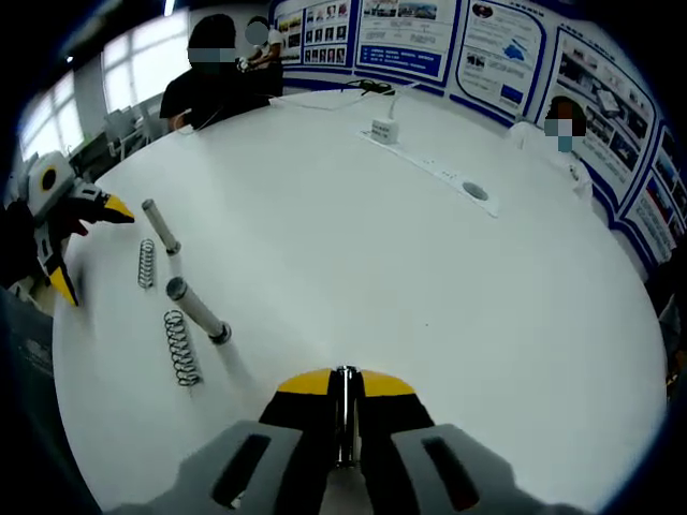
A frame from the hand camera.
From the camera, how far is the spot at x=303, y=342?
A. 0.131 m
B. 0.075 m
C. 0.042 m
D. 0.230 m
A. 0.131 m
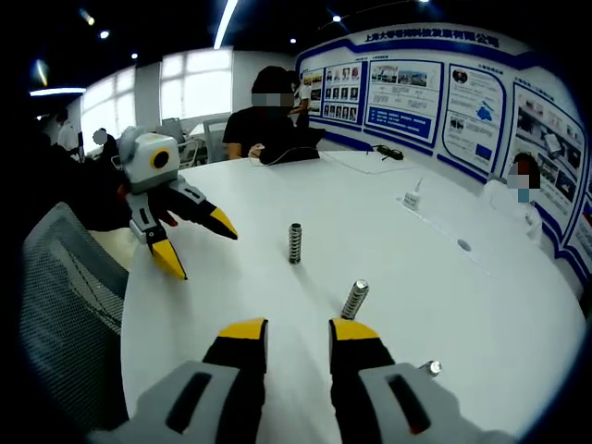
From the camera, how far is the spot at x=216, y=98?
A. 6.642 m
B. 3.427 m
B. 3.427 m
